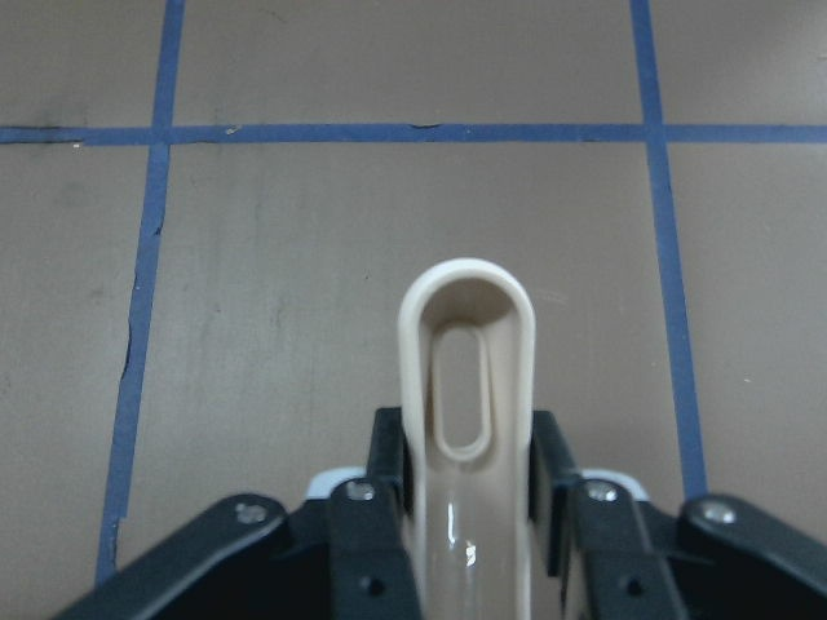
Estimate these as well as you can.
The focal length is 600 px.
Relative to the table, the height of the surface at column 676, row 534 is 14.2 cm.
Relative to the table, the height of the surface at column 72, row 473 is 0.0 cm.
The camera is 25.3 cm above the table.
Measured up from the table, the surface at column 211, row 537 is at 15.5 cm.
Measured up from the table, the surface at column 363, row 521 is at 15.1 cm.
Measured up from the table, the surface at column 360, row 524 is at 15.2 cm.
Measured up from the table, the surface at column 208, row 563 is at 16.0 cm.
